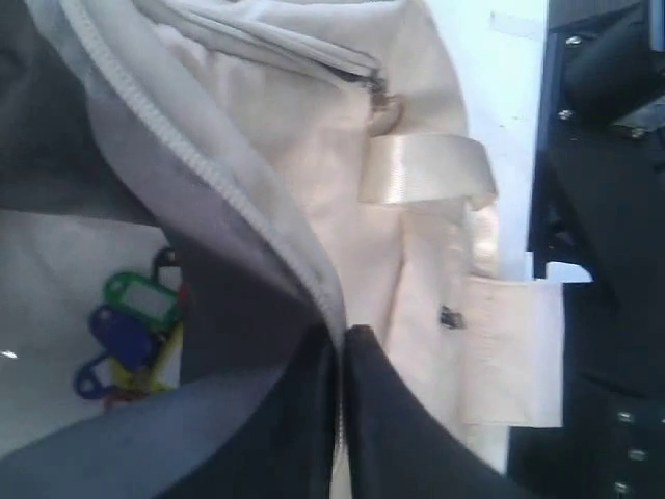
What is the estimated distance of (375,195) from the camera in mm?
317

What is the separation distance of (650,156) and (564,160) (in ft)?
0.291

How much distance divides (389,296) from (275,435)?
250 millimetres

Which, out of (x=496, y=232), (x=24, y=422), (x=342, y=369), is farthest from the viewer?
(x=496, y=232)

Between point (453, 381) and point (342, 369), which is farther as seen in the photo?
point (453, 381)

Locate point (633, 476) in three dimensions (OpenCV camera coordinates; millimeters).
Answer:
(233, 193, 397)

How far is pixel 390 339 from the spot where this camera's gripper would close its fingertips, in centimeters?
19.7

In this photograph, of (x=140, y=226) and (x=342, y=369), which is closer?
(x=342, y=369)

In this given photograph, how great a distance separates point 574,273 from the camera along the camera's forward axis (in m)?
0.441

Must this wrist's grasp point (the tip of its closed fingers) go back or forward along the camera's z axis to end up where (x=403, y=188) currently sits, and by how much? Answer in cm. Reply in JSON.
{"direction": "forward", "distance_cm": 18.9}

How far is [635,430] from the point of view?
40.8cm

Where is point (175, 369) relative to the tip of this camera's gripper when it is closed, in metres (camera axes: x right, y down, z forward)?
(-0.090, 0.050, 0.174)

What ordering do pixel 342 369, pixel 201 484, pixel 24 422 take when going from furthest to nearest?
pixel 24 422, pixel 342 369, pixel 201 484

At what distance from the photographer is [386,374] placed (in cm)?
9.2

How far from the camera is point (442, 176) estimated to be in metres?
0.314

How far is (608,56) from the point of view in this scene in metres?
0.426

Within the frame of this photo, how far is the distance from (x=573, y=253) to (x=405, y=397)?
1.331ft

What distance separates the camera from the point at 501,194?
1.436 ft

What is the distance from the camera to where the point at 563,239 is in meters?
0.440

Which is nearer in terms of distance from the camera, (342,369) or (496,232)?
(342,369)

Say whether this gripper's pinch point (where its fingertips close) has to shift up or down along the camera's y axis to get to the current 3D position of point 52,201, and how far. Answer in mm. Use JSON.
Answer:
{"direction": "up", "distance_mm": 47}

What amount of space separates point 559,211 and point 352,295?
0.755 ft

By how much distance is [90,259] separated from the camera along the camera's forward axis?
0.308 meters

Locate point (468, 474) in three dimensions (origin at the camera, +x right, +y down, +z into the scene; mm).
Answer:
(17, 30, 63)

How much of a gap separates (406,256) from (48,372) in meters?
0.220

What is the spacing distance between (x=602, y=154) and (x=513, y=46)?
0.417 ft

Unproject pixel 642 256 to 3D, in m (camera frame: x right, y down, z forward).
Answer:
(0.272, 0.026, 0.451)
